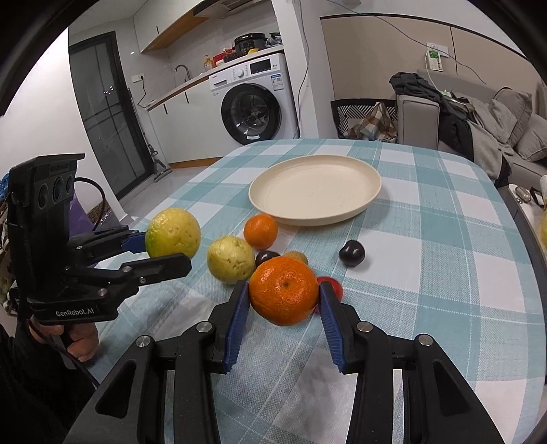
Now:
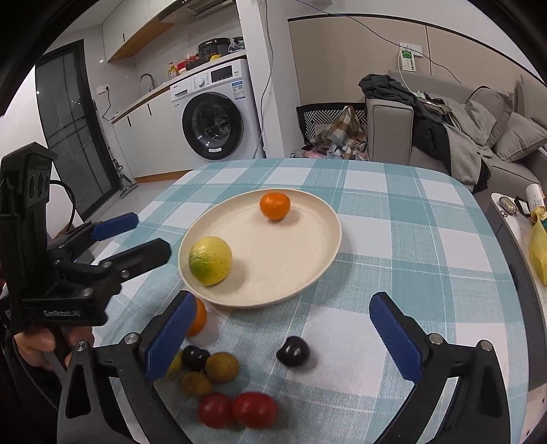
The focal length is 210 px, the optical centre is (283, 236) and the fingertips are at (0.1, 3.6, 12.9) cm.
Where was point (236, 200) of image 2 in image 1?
[292, 162]
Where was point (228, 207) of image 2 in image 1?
[284, 167]
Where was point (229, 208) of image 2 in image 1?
[285, 168]
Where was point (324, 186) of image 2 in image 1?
[364, 158]
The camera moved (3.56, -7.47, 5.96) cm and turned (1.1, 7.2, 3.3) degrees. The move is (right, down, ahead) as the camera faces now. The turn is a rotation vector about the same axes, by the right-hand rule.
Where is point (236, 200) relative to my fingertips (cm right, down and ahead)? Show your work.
Match in image 1: (292, 162)
Lens distortion: too large to triangulate
Estimated depth ≈ 31.2 cm
Right of the camera ≈ -7.2 cm
Down from the camera ≈ -5.4 cm
From the fingertips = (right, down, depth) − fingertips = (-7.2, -5.4, 31.2) − (0.1, 3.6, 12.9) = (-7.3, -9.0, 18.3) cm
Between the fingers? no
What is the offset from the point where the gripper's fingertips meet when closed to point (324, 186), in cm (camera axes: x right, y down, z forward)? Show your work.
Match in image 1: (364, 158)
Lens distortion: too large to triangulate
Estimated depth ≈ 35.1 cm
Right of the camera ≈ 7.1 cm
Down from the camera ≈ -8.6 cm
From the fingertips = (right, down, depth) − fingertips = (7.1, -8.6, 35.1) − (0.1, 3.6, 12.9) = (7.0, -12.2, 22.2) cm
Between the fingers? no
